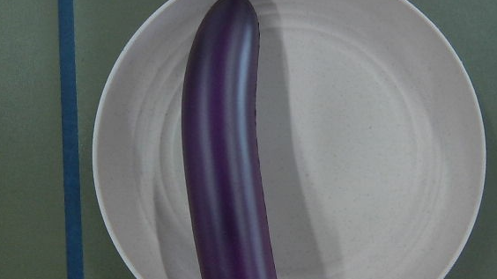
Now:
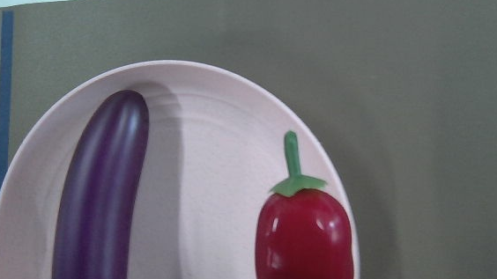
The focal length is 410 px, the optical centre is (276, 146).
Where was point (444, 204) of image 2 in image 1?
out of view
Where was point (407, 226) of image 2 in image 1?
out of view
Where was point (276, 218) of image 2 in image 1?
moved
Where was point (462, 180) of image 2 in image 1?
out of view
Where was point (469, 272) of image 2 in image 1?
out of view
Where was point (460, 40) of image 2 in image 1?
out of view
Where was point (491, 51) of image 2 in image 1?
out of view
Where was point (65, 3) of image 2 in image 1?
out of view
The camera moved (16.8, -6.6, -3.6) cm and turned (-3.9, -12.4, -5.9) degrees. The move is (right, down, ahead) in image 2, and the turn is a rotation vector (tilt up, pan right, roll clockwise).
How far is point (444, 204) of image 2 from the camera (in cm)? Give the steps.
Match in image 1: out of view, so can't triangulate
Estimated depth ≈ 25.8 cm
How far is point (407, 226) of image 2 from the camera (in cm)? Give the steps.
Match in image 1: out of view, so can't triangulate
Estimated depth ≈ 26.1 cm
